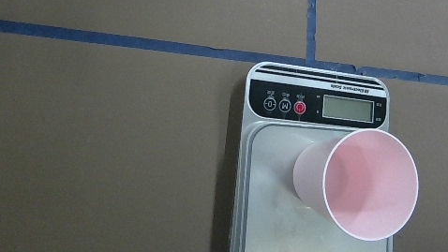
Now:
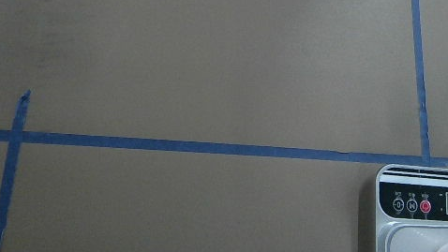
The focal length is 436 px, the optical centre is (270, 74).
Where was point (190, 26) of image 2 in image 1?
out of view
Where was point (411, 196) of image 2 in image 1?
[285, 96]
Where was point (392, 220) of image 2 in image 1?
[260, 119]
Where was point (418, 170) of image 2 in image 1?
[295, 70]
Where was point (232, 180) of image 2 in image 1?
[82, 69]
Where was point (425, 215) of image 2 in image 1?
[299, 117]
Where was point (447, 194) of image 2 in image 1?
[325, 96]
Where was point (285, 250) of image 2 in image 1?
[140, 147]
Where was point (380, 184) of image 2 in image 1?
[252, 81]
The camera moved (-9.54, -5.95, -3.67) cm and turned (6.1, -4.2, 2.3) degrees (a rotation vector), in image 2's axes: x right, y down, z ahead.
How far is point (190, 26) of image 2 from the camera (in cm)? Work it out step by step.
Same point in image 1: out of view, so can't triangulate
Estimated depth: about 44.3 cm
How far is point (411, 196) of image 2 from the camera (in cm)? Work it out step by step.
Same point in image 1: (285, 96)
Lens distortion: small
With the camera's turn undone = (285, 96) rotated by (-6.1, 4.2, -2.3) degrees = (319, 142)
Parallax in x = 319 - 411 = -92 px
Pixels from centre = 319 - 270 = 49 px
Depth = (focal length * move right - pixels from centre * move ahead) / parallax = (436 * (-9.54) - 49 * (-3.67)) / (-92) = (-4159.44 - (-179.83)) / (-92) = -3979.61 / (-92) = 43.3 cm
